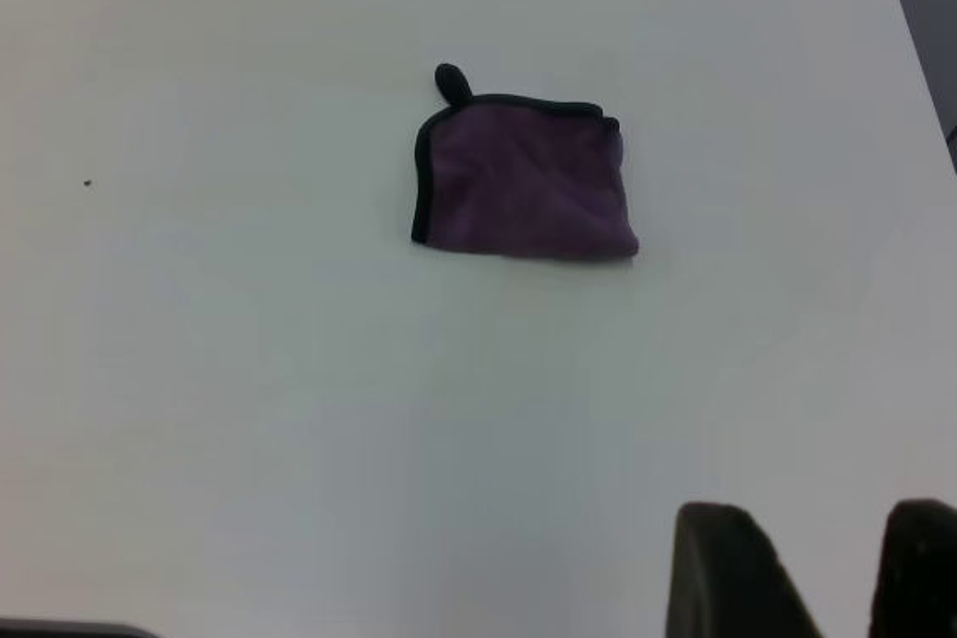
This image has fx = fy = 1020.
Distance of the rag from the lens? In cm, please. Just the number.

58.1

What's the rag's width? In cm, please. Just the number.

12.0

